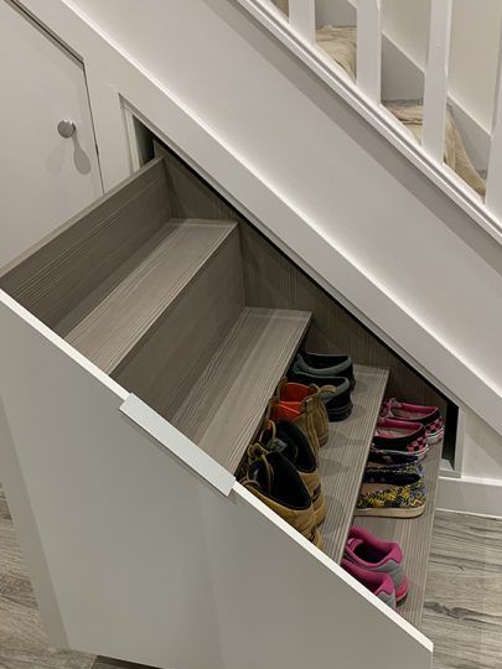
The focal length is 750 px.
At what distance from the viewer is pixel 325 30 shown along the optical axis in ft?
6.99

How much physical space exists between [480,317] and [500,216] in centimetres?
23

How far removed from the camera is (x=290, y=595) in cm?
115

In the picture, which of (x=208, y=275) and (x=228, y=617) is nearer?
(x=228, y=617)

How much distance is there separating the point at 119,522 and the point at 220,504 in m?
0.20

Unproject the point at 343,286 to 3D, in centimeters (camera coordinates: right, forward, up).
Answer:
(21, 171, 11)

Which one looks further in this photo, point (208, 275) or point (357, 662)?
point (208, 275)

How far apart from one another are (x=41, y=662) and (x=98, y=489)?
2.00 feet

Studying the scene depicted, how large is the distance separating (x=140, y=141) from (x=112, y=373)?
0.70 meters

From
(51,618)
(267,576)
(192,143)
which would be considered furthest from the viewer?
(192,143)

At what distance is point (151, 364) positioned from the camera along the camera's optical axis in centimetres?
145

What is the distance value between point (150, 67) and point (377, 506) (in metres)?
1.08

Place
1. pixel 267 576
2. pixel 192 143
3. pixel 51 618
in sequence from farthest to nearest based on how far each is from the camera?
pixel 192 143 → pixel 51 618 → pixel 267 576

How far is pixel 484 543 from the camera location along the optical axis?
179cm

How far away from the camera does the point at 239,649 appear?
123 centimetres

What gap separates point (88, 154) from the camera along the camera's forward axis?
5.84 ft

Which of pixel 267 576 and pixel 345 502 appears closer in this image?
pixel 267 576

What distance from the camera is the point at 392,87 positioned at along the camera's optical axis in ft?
7.24

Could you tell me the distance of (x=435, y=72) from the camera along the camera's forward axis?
1479mm

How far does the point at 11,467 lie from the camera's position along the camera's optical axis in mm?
1230

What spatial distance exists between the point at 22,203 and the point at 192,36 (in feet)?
2.04

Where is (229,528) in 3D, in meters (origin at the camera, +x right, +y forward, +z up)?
(-0.03, 1.12, -0.29)

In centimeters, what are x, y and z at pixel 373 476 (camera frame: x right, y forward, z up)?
(29, 177, -34)
